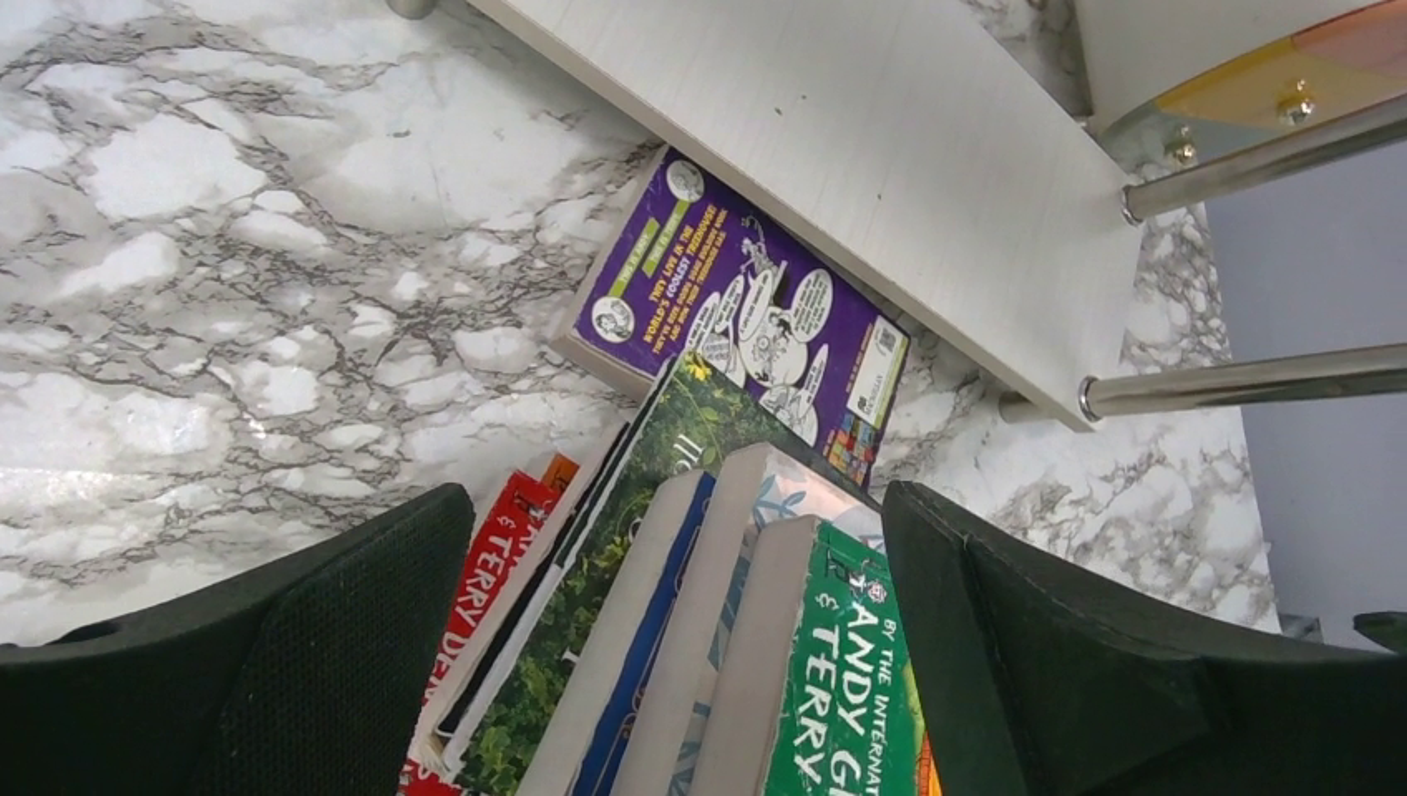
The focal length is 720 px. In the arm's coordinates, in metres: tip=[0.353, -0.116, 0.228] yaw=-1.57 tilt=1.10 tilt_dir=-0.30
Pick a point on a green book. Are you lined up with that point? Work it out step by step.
Green book: pixel (701, 422)
Spot straight below the gripper: (459, 505)
Error right in the image ≈ 0.055 m
Error up in the image ≈ 0.028 m
Image right, in the arm's axes = (cos(yaw), sin(yaw)) = (cos(-1.57), sin(-1.57)) = (0.001, -1.000)
Image up, in the arm's axes = (-sin(yaw), cos(yaw)) = (1.000, 0.001)
Move = error right * image right + error up * image up = 0.055 * (0.001, -1.000) + 0.028 * (1.000, 0.001) = (0.028, -0.055) m
New position = tip + move = (0.353, -0.116) + (0.028, -0.055) = (0.381, -0.171) m
Distance to move = sqrt(0.028^2 + (-0.055)^2) = 0.062 m
Lined up (within 0.02 m)? 0.062 >= 0.02, so no
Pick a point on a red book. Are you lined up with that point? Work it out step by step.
Red book: pixel (525, 501)
Spot straight below the gripper: (459, 505)
Error right in the image ≈ 0.012 m
Error up in the image ≈ 0.000 m
Image right, in the arm's axes = (cos(yaw), sin(yaw)) = (cos(-1.57), sin(-1.57)) = (0.001, -1.000)
Image up, in the arm's axes = (-sin(yaw), cos(yaw)) = (1.000, 0.001)
Move = error right * image right + error up * image up = 0.012 * (0.001, -1.000) + 0.000 * (1.000, 0.001) = (0.000, -0.012) m
New position = tip + move = (0.353, -0.116) + (0.000, -0.012) = (0.353, -0.128) m
Distance to move = sqrt(0.000^2 + (-0.012)^2) = 0.012 m
Lined up (within 0.02 m)? 0.012 < 0.02, so yes
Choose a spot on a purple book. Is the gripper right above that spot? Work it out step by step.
Purple book: pixel (705, 282)
Spot straight below the gripper: (459, 505)
Error right in the image ≈ 0.115 m
Error up in the image ≈ 0.116 m
Image right, in the arm's axes = (cos(yaw), sin(yaw)) = (cos(-1.57), sin(-1.57)) = (0.001, -1.000)
Image up, in the arm's axes = (-sin(yaw), cos(yaw)) = (1.000, 0.001)
Move = error right * image right + error up * image up = 0.115 * (0.001, -1.000) + 0.116 * (1.000, 0.001) = (0.116, -0.115) m
New position = tip + move = (0.353, -0.116) + (0.116, -0.115) = (0.469, -0.231) m
Distance to move = sqrt(0.116^2 + (-0.115)^2) = 0.163 m
Lined up (within 0.02 m)? 0.163 >= 0.02, so no
